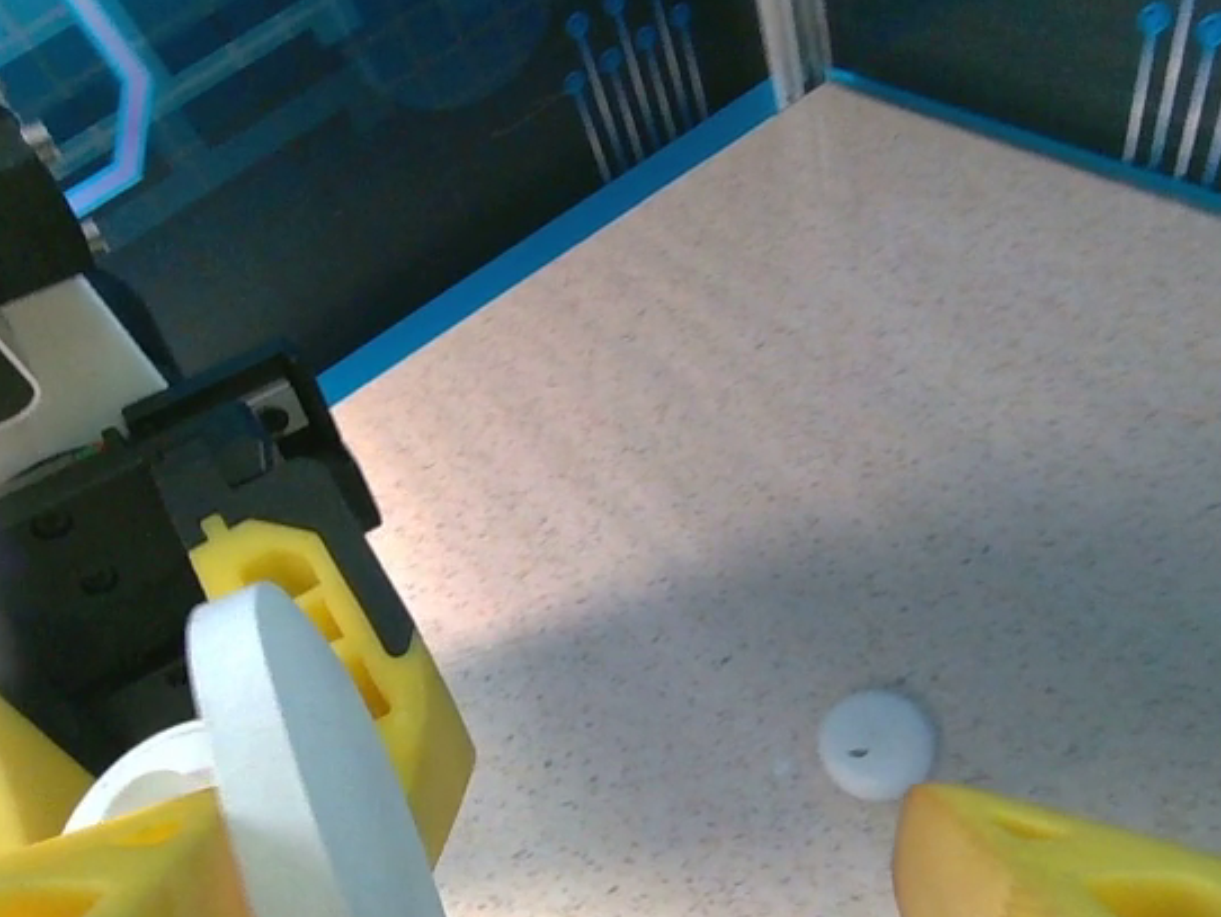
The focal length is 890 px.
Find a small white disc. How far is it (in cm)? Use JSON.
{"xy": [877, 744], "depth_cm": 38.1}
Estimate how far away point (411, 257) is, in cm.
74.9
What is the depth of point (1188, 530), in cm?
41.5
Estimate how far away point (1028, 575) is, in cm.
42.7
